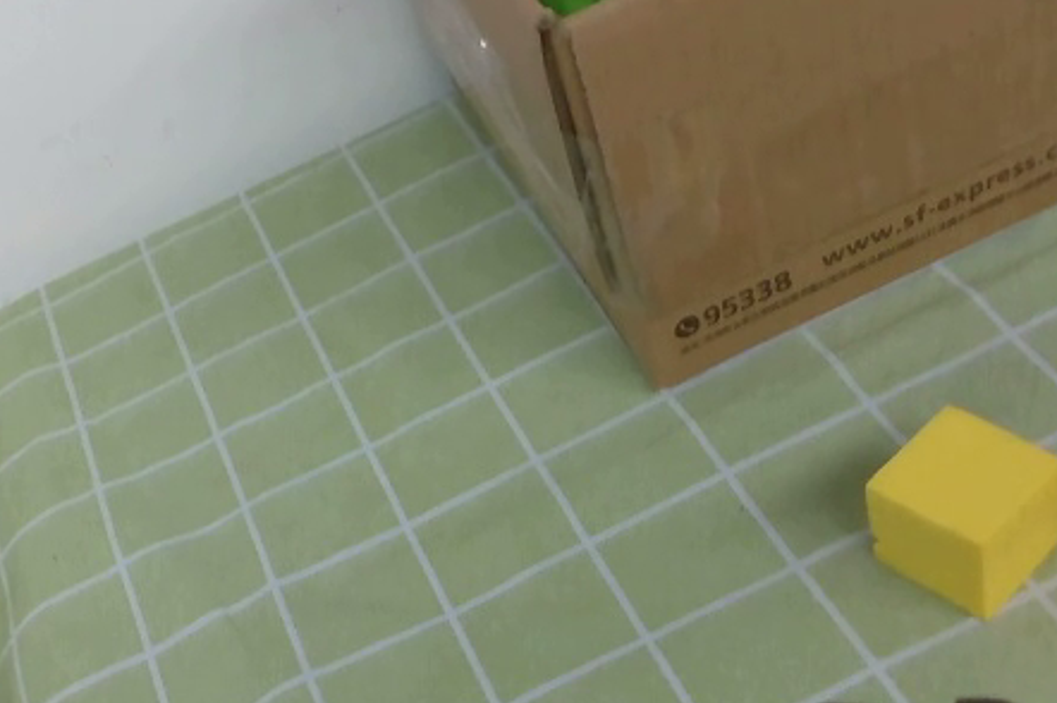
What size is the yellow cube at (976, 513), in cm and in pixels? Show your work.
Actual span ≈ 5.1 cm
Opposite edges: (887, 462), (1049, 555)
Apparent span = √((1049 - 887)² + (555 - 462)²) = 187 px
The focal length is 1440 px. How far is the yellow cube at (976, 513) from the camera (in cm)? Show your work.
Depth = focal length × actual span / apparent span = 1440 × 5.1 / 187 = 39.3 cm
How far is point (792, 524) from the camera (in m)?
0.440
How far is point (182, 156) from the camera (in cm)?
63.4
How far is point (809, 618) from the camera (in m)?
0.418
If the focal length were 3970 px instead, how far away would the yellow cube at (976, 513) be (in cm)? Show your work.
Depth = focal length × actual span / apparent span = 3970 × 5.1 / 187 = 108.3 cm
